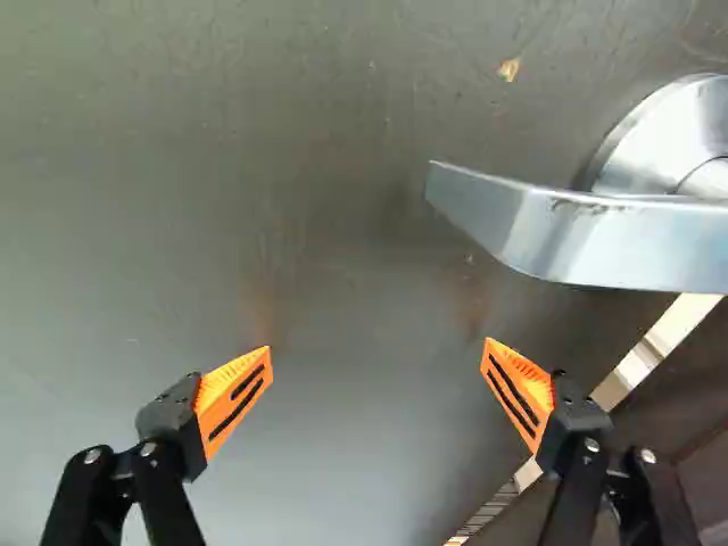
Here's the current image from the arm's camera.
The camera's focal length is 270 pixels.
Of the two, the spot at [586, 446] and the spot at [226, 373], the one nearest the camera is the spot at [586, 446].
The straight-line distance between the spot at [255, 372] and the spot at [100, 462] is 7.2cm.
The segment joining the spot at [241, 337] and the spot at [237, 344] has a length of 0.8cm.
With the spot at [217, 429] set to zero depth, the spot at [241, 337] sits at 4.7cm.
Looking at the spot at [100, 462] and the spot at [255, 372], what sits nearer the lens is the spot at [100, 462].
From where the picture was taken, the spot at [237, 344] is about 17.7cm away.
